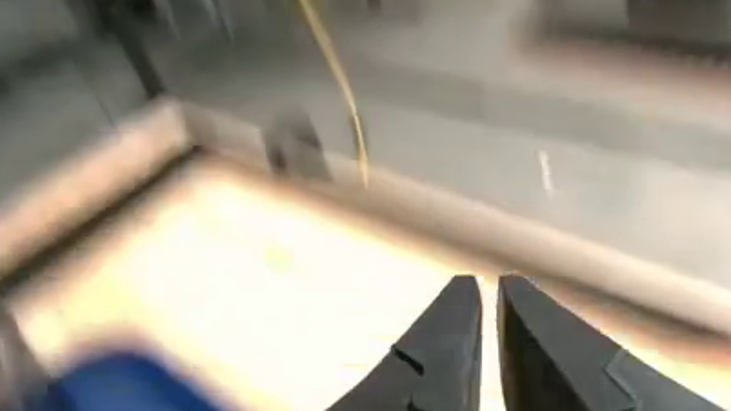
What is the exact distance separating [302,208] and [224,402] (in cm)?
21.9

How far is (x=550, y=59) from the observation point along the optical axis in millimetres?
2334

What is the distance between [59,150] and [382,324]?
261.5cm

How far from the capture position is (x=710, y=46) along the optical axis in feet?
6.925

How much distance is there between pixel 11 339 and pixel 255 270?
0.778ft

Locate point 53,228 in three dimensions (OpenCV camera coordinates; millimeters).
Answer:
(-342, 25, 695)

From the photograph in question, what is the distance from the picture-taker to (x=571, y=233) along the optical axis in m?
1.604

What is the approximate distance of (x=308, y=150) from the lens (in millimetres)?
693

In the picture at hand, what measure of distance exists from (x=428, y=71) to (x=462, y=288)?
2.505 metres

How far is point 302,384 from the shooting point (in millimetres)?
459

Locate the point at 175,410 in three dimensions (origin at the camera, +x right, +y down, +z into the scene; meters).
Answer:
(-0.140, 0.153, 0.461)

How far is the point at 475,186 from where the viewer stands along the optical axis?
187.0 centimetres

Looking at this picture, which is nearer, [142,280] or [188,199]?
[142,280]

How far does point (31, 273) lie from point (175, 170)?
0.611 ft

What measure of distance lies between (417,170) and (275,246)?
4.802 ft

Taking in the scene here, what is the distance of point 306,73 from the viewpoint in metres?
2.778

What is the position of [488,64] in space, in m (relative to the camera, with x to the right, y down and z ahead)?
(0.526, -0.598, 2.438)

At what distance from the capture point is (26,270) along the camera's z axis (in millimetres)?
663

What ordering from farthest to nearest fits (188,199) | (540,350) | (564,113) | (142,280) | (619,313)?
1. (564,113)
2. (188,199)
3. (142,280)
4. (619,313)
5. (540,350)

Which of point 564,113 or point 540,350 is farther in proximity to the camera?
point 564,113

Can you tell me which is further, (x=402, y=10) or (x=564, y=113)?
(x=402, y=10)

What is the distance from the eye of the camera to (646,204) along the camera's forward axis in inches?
63.08

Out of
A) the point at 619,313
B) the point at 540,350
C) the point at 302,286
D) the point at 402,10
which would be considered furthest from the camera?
the point at 402,10
